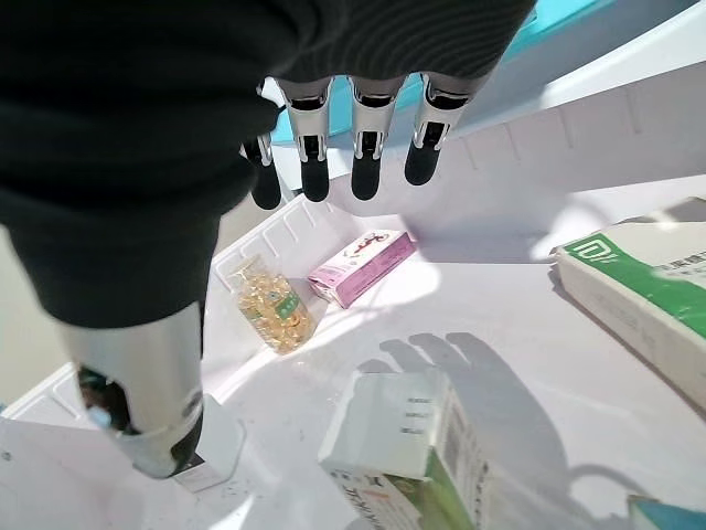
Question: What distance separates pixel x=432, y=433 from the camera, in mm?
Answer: 109

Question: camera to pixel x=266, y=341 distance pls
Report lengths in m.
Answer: 0.330

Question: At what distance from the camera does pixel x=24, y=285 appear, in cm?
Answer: 49.6

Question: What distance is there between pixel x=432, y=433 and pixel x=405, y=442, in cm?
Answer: 1.0

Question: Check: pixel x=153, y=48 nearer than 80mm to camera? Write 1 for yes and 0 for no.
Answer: 1

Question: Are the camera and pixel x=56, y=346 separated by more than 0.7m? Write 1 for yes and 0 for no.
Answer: 0

